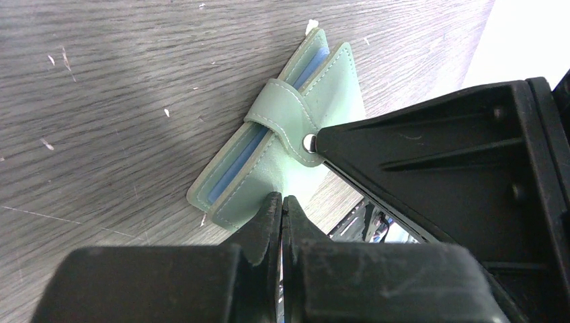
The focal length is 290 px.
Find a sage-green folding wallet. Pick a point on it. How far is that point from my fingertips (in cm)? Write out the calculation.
Where the fingertips would meet: pixel (279, 198), depth ≈ 14.9 cm
Sage-green folding wallet: pixel (283, 169), depth ≈ 14.0 cm
Ahead = object depth - fingertip depth = 14.0 - 14.9 = -0.9 cm
Right of the fingertips ≈ 0.2 cm
Down from the fingertips ≈ -1.5 cm
Total distance = √(ahead² + right² + down²) = √((-0.9)² + 0.2² + (-1.5)²) = 1.8 cm
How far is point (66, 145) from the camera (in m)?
0.080
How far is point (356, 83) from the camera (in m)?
0.158
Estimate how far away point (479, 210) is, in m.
0.100
